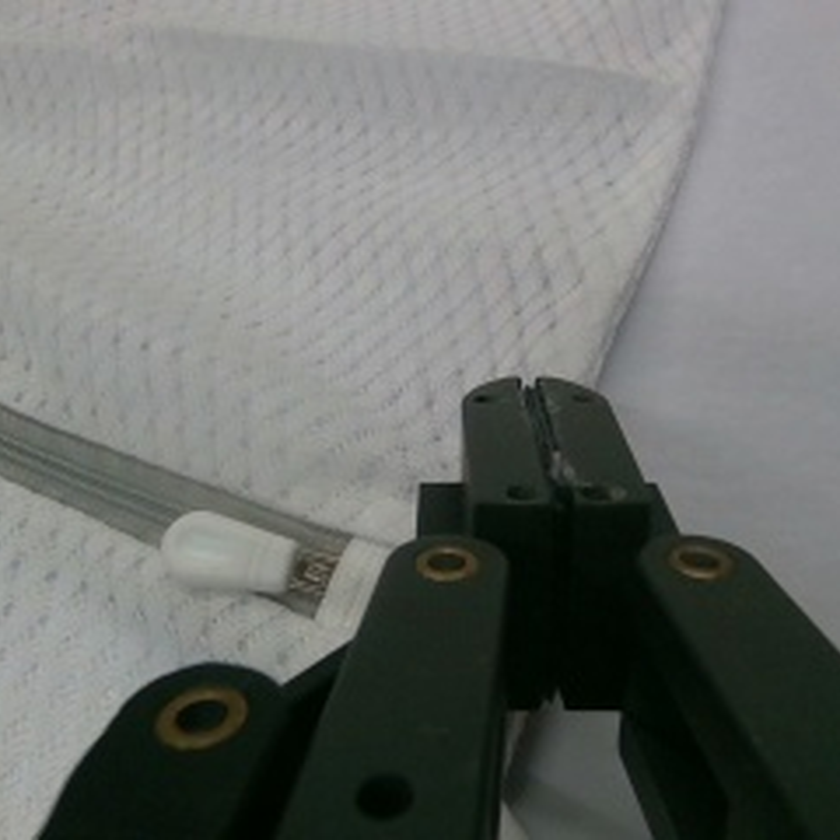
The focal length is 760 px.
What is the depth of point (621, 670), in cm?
7.9
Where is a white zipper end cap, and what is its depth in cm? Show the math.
Location: (218, 547)
Endpoints: (162, 537), (288, 579)
Span in the image = √((288 - 162)² + (579 - 537)²) = 133 px
Physical span ≈ 2.0 cm
Depth = focal length · physical span / span in the image = 760 · 2.0 / 133 = 11.4 cm
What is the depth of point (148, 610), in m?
0.119
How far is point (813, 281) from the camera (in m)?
0.139
